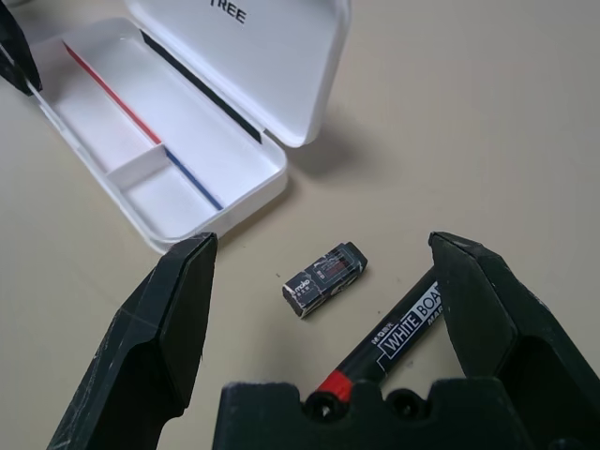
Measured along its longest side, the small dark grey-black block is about 1.7 inches.
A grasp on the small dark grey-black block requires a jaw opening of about 0.7 inches.
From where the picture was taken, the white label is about 6.4 inches away.
